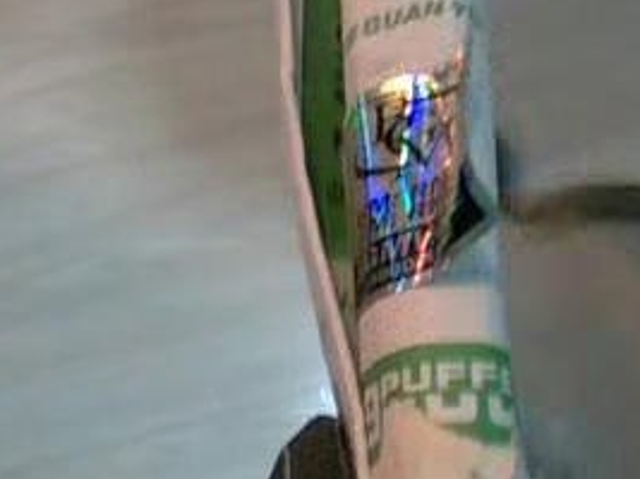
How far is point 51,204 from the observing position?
24.17 inches

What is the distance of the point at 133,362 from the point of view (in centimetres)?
63.3

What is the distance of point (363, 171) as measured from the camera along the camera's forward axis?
0.090m

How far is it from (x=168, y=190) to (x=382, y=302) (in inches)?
21.38

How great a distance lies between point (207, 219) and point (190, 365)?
0.101m

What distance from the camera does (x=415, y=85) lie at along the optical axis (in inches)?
3.64

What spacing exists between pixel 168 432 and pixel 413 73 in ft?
1.933

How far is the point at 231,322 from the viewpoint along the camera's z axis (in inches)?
24.90

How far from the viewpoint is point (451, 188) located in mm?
86

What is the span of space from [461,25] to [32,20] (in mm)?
550

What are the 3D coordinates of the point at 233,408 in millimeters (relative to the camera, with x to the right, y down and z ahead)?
(-58, 114, 652)

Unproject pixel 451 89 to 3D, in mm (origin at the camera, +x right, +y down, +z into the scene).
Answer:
(12, -14, 91)

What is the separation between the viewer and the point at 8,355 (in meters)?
0.633

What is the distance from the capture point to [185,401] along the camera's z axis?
649 millimetres

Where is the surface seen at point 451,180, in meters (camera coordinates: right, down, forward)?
(0.011, -0.005, 0.086)

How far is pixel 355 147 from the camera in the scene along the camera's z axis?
0.092m

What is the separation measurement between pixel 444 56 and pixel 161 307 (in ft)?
1.806
